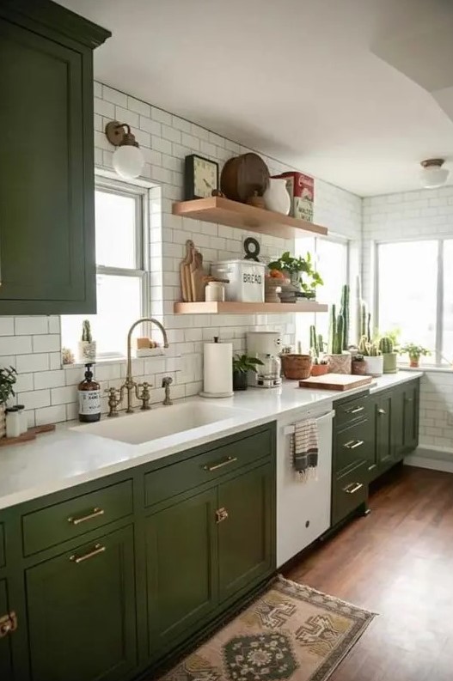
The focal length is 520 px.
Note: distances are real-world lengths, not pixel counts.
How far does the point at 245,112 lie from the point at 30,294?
173 cm

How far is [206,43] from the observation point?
2.15 meters

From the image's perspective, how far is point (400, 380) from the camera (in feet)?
14.0

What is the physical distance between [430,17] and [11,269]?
1763 millimetres

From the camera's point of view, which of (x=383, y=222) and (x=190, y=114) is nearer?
(x=190, y=114)

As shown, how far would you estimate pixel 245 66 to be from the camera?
2.35 meters

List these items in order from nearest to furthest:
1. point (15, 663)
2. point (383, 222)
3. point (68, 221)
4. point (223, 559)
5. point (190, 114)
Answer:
point (15, 663), point (68, 221), point (223, 559), point (190, 114), point (383, 222)

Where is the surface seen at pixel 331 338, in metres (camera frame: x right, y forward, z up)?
(0.88, 4.39, 0.01)

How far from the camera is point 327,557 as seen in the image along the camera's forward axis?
9.86ft

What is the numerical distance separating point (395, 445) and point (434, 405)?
721 mm

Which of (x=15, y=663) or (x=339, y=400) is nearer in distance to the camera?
(x=15, y=663)

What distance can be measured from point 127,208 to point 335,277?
2.64 meters

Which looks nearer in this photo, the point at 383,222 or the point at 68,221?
the point at 68,221

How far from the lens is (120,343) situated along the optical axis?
2825 mm

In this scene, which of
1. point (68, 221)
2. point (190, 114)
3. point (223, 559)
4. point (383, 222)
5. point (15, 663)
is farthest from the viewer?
point (383, 222)

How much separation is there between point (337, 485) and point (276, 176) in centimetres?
210

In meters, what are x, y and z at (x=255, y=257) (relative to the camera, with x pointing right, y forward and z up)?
(0.20, 3.56, 0.57)

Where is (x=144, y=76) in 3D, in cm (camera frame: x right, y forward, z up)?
(-38, 243, 123)

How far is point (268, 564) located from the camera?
102 inches

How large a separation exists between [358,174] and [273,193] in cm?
133

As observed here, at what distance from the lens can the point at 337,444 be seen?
10.5ft

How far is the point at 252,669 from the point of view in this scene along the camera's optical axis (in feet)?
6.71

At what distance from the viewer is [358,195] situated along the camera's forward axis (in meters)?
4.99
